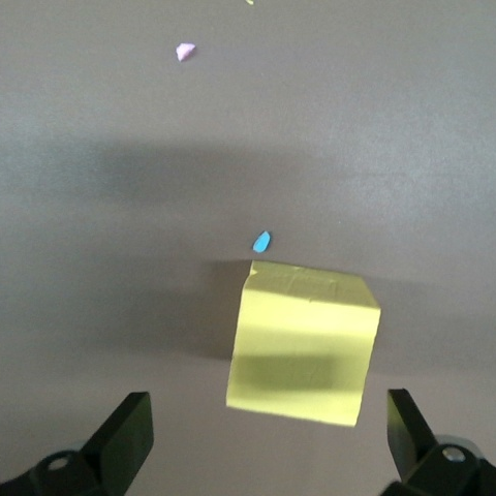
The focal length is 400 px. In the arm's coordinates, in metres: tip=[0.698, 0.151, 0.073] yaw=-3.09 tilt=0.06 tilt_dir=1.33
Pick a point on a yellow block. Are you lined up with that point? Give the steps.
Yellow block: pixel (307, 322)
Where the gripper would land: (273, 369)
Gap right in the image: about 0.015 m
Gap up in the image: about 0.023 m
Image right, in the arm's axes = (cos(yaw), sin(yaw)) = (cos(-3.09), sin(-3.09)) = (-0.999, -0.052)
Image up, in the arm's axes = (-sin(yaw), cos(yaw)) = (0.052, -0.999)
Move = gap right * image right + gap up * image up = 0.015 * (-0.999, -0.052) + 0.023 * (0.052, -0.999) = (-0.014, -0.024) m
Target = tip + move = (0.698, 0.151) + (-0.014, -0.024) = (0.684, 0.127) m
Distance to move = sqrt((-0.014)^2 + (-0.024)^2) = 0.028 m
Lined up (within 0.02 m)? 0.028 >= 0.02, so no
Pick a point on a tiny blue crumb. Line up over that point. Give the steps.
Tiny blue crumb: pixel (260, 245)
Where the gripper would land: (273, 369)
Gap right in the image: about -0.009 m
Gap up in the image: about 0.051 m
Image right, in the arm's axes = (cos(yaw), sin(yaw)) = (cos(-3.09), sin(-3.09)) = (-0.999, -0.052)
Image up, in the arm's axes = (-sin(yaw), cos(yaw)) = (0.052, -0.999)
Move = gap right * image right + gap up * image up = -0.009 * (-0.999, -0.052) + 0.051 * (0.052, -0.999) = (0.012, -0.050) m
Target = tip + move = (0.698, 0.151) + (0.012, -0.050) = (0.710, 0.101) m
Distance to move = sqrt(0.012^2 + (-0.050)^2) = 0.051 m
Lined up before the move (within 0.02 m)? 0.051 >= 0.02, so no
